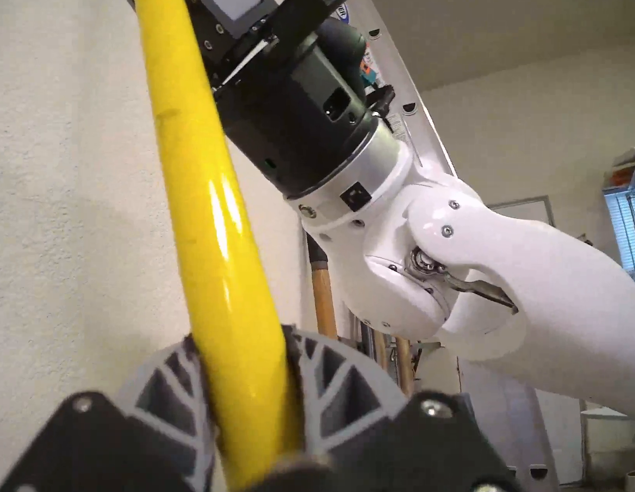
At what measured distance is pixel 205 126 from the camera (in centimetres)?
12.6

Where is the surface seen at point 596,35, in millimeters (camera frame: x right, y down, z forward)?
(2224, -1604, 2643)

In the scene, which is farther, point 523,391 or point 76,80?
point 523,391

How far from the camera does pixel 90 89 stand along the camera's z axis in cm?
33.2

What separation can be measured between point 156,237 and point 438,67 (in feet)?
10.81

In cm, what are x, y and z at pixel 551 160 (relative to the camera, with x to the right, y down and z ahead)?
(181.7, -64.2, 289.7)

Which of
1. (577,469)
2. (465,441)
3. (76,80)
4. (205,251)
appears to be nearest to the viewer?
(465,441)

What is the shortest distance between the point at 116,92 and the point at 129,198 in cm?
11.9

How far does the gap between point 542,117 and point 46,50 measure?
3.48 metres

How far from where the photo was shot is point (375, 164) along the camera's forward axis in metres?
0.21

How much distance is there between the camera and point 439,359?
9.395 ft

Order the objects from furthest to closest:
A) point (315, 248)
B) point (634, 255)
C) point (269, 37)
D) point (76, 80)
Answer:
point (634, 255), point (315, 248), point (76, 80), point (269, 37)

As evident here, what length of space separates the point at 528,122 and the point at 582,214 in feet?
2.74

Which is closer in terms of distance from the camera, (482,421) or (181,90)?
(181,90)

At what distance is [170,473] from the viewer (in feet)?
0.20

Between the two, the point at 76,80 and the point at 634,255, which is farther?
the point at 634,255

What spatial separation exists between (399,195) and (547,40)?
3449mm

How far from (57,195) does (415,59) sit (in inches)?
127.49

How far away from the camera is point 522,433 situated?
76.0 centimetres

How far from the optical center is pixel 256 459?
98 mm

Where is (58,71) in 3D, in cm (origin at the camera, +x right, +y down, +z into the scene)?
(-23.7, -16.2, 29.7)

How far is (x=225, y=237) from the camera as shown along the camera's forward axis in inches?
4.45

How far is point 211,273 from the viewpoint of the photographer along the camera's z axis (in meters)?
0.11
